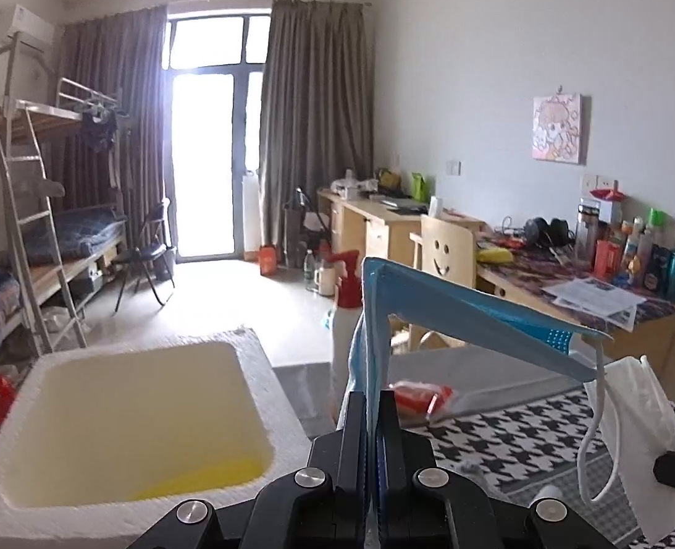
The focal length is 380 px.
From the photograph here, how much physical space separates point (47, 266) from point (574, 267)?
282.6 centimetres

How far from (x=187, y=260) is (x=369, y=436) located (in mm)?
4108

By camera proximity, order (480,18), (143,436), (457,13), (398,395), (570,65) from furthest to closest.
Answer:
(457,13) → (480,18) → (570,65) → (398,395) → (143,436)

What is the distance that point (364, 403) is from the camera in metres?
0.106

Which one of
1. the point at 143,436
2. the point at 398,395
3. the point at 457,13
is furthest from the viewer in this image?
the point at 457,13

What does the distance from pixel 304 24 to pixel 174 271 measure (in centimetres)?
281.7

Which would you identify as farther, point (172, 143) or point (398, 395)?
point (172, 143)

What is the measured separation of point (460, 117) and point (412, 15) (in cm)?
128.0

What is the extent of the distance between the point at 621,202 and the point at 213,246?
3677 mm

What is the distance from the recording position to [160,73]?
311.4cm

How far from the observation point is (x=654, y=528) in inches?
4.57

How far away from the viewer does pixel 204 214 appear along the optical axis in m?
3.803

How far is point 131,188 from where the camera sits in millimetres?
3272

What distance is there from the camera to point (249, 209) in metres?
3.874

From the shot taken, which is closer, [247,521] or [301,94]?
[247,521]

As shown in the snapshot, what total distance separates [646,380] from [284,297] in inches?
112.62

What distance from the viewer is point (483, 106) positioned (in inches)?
74.49

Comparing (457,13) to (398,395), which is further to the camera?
(457,13)

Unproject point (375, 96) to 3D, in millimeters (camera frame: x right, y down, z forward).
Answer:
(357, -1824, 3575)

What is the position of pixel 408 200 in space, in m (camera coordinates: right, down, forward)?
(0.507, -0.542, 2.691)

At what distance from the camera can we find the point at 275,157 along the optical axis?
3.607 metres

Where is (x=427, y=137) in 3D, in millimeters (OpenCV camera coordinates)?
(639, -1008, 2604)

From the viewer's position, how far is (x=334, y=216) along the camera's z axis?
3.079m
